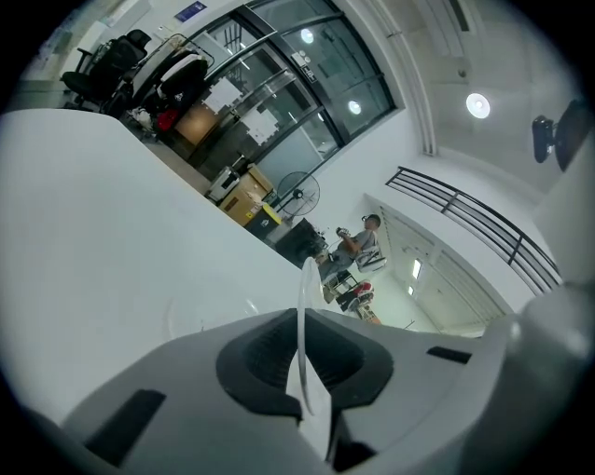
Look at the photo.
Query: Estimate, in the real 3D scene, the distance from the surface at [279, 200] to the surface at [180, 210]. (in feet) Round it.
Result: 9
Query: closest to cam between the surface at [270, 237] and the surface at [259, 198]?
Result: surface at [259, 198]
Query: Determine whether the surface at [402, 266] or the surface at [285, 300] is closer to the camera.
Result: surface at [285, 300]
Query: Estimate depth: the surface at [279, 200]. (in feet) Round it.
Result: 10
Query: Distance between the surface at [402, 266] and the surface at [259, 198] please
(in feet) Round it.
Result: 17
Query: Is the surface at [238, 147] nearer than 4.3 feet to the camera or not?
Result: no
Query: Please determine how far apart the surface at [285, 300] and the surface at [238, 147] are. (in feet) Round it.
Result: 9
